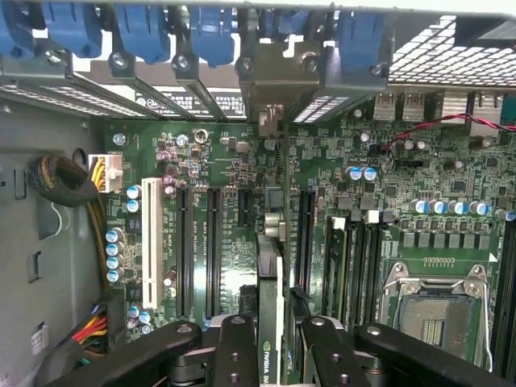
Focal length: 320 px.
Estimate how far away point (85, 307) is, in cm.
20.6
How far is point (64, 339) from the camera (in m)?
0.175
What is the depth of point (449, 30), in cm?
10.2
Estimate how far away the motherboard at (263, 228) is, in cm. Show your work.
Real size: about 27.3 cm
Endpoints: (108, 217), (502, 247)
Size in the image = sqrt((502 - 108)^2 + (247 - 217)^2) = 395 px
Depth = focal length * real size / size in the image = 320 * 27.3 / 395 = 22.1 cm
